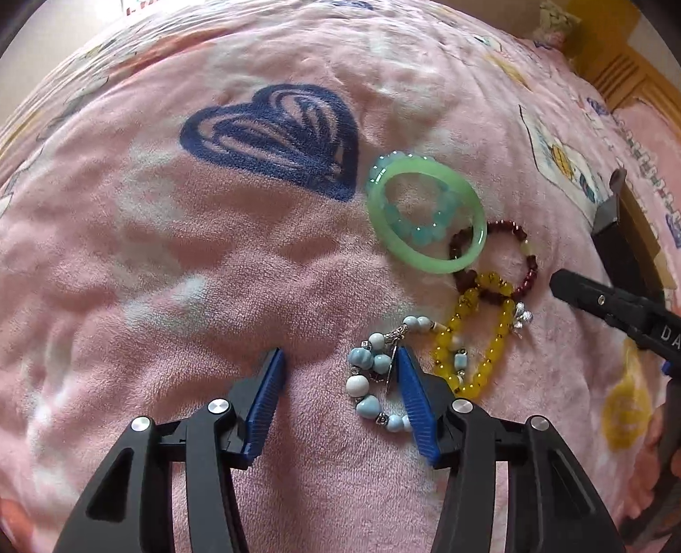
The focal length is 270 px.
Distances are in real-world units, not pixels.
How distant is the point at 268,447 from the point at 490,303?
0.138m

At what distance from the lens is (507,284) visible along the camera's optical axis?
0.474 feet

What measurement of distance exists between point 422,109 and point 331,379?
214mm

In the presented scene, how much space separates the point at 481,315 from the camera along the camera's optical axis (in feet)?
0.459

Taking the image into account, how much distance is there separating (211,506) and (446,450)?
0.061m

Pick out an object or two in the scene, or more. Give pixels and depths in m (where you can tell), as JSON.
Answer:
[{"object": "overlapping yellow bead bracelet", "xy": [474, 339]}, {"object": "pale blue ceramic bead bracelet", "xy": [376, 374]}, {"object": "pink fleece blanket", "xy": [206, 273], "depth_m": 0.120}, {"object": "navy heart", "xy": [277, 134], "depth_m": 0.157}]

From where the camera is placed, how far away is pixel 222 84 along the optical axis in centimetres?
17.1

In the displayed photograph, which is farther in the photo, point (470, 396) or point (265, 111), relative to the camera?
point (265, 111)

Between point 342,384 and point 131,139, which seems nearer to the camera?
point 342,384

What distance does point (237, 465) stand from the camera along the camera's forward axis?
59 mm

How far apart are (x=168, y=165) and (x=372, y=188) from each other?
12.7cm

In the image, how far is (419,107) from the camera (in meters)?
0.192

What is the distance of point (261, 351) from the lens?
4.38 inches

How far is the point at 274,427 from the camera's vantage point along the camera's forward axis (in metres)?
0.099

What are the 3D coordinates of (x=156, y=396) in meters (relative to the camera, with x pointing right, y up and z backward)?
(-0.081, -0.052, -0.092)

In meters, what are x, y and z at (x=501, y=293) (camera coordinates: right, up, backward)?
(0.096, -0.009, -0.144)

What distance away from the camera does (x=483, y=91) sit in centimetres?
23.8
